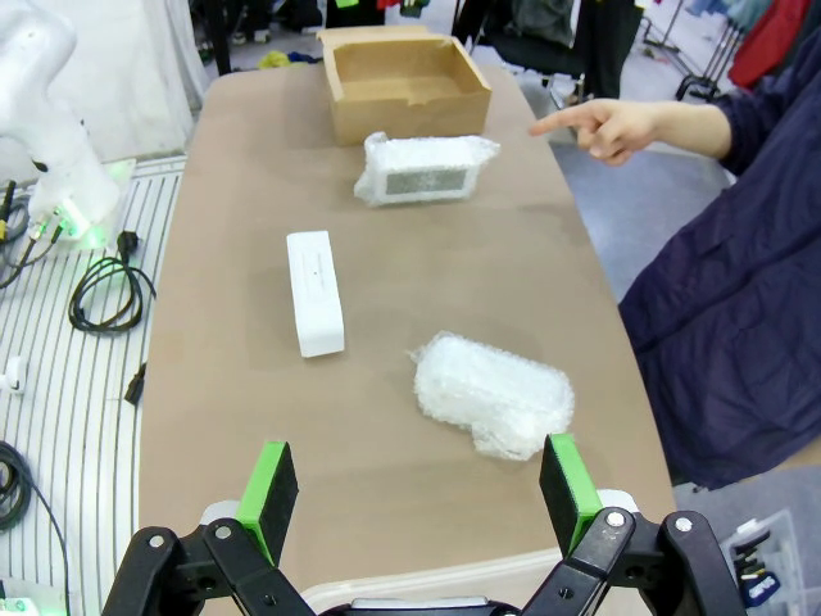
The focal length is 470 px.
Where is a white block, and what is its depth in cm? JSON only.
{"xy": [317, 308], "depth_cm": 46.7}
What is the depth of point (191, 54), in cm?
178.1
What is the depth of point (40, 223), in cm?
66.4
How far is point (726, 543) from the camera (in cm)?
117.8
